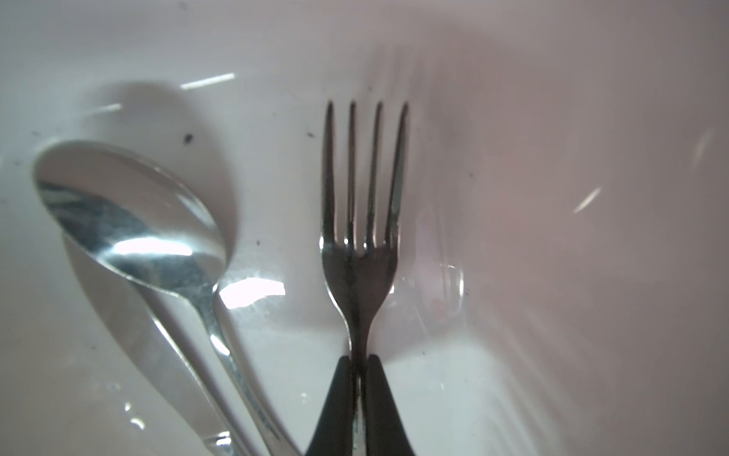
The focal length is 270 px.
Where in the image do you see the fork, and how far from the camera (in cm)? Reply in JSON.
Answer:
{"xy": [360, 257], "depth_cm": 8.2}

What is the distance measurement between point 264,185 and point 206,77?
2.6cm

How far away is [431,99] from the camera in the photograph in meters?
0.065

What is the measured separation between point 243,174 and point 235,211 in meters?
0.011

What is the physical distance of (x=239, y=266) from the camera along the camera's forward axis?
0.272 feet

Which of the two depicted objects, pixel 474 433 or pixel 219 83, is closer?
pixel 219 83

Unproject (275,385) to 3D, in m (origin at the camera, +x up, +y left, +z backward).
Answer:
(-0.058, 0.035, -0.105)

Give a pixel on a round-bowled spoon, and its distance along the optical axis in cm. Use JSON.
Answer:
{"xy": [128, 220], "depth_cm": 6.4}

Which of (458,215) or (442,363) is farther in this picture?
(442,363)

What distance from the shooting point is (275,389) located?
0.106 meters

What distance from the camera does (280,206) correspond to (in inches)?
2.95

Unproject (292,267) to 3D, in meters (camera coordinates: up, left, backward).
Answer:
(-0.012, 0.023, -0.084)

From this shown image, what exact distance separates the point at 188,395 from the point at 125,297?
1.85 inches

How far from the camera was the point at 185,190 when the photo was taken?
69mm

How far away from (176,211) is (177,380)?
7.0cm

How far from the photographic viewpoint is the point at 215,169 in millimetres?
68

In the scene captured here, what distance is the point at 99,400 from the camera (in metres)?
0.102

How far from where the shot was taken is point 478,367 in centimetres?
10.8

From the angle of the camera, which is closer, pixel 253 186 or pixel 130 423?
pixel 253 186
